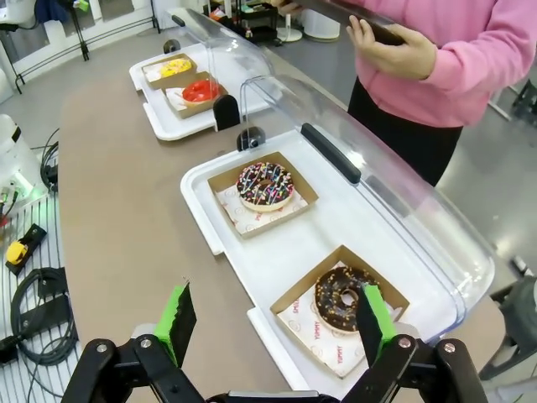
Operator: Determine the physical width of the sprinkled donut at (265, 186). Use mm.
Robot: 88 mm.
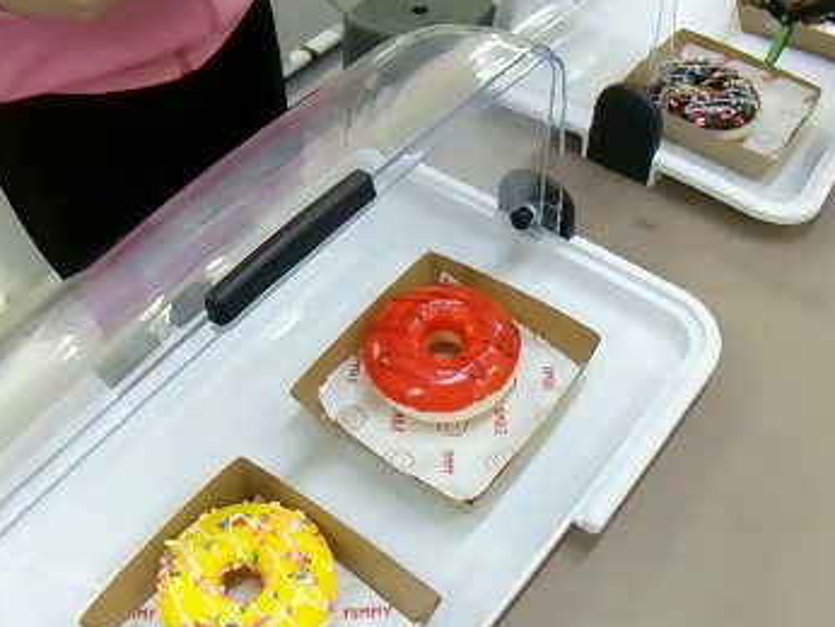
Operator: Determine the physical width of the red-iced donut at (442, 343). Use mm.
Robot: 87 mm.
